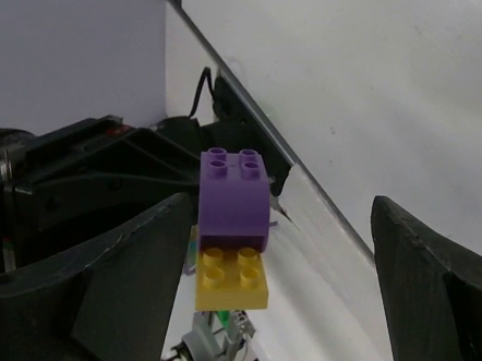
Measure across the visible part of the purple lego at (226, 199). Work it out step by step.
Real size: about 3.1 cm
Opposite edges: (200, 198), (268, 201)
Size in pixels = sqrt((268 - 200)^2 + (201 - 198)^2) = 68 px
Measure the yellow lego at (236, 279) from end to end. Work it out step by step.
Real size: about 2.9 cm
Opposite edges: (196, 279), (265, 279)
Size in pixels = 265 - 196 = 69 px
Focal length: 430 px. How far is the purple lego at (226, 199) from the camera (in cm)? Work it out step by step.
Distance from the camera = focal length * real size / size in pixels = 430 * 3.1 / 68 = 19.6 cm
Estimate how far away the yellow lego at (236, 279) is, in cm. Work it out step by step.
Distance from the camera = focal length * real size / size in pixels = 430 * 2.9 / 69 = 18.1 cm
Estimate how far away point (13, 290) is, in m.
0.064
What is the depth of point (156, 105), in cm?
89.7
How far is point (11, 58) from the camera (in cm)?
66.2
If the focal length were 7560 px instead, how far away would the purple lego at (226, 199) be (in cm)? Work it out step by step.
Distance from the camera = focal length * real size / size in pixels = 7560 * 3.1 / 68 = 344.6 cm
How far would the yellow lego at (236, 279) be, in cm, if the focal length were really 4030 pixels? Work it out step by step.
Distance from the camera = focal length * real size / size in pixels = 4030 * 2.9 / 69 = 169.4 cm
